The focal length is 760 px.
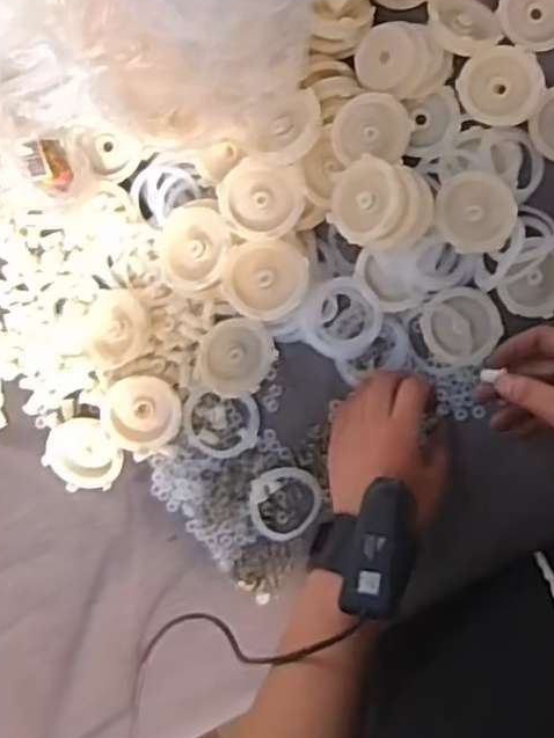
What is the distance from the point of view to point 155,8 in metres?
0.424

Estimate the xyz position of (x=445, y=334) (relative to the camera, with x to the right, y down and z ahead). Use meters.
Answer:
(0.120, -0.025, 0.528)

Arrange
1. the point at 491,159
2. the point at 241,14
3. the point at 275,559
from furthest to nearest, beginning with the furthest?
the point at 275,559, the point at 491,159, the point at 241,14

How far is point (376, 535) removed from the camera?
1.457ft

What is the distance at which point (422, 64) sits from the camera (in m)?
0.470

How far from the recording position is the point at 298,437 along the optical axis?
0.575 meters

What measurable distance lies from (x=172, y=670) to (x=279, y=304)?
28.4 cm

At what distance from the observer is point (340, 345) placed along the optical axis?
1.781ft

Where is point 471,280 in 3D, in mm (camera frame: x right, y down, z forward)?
(136, -61, 512)

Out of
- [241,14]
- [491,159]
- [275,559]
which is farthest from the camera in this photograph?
[275,559]

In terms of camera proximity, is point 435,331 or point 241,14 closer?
point 241,14

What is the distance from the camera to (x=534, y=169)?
19.69 inches

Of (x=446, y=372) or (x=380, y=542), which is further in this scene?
(x=446, y=372)

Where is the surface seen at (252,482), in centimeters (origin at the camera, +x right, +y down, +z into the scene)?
(-1.4, 7.8, 57.9)

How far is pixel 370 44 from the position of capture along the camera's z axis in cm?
47.8

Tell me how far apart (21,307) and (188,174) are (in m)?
0.163

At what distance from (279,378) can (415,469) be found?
13.4 centimetres

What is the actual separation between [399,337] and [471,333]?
0.052m

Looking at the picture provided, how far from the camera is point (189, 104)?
0.476 m

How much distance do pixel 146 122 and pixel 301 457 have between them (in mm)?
260

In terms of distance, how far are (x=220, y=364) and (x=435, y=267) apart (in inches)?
6.57

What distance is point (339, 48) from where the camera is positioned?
49.3 cm

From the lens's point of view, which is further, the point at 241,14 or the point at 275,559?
the point at 275,559
